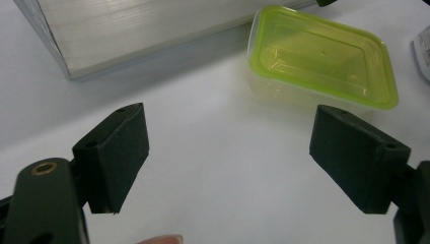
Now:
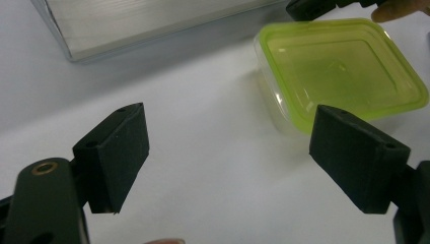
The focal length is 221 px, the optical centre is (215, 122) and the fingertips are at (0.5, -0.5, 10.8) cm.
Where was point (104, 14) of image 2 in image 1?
[102, 35]
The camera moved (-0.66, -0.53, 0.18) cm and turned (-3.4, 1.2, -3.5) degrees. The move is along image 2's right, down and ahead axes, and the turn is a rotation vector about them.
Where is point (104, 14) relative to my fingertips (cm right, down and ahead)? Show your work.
Same point in image 1: (102, 35)
Lens distortion: small
With the camera's turn undone = (102, 35) rotated by (3.4, -1.2, 3.5) degrees = (99, 11)
Parallax in x = 99 − 104 = -5 px, too small to triangulate
Estimated depth ≈ 21.9 cm
Right of the camera = (x − centre x) × depth ÷ focal length = (104 − 215) × 21.9 ÷ 221 = -11.0 cm
Down from the camera = (y − centre y) × depth ÷ focal length = (14 − 122) × 21.9 ÷ 221 = -10.7 cm
From the fingertips = (right, down, depth) − fingertips = (-11.0, -10.7, 21.9) − (0.5, -0.5, 10.8) = (-11.5, -10.2, 11.1) cm
Between the fingers? no
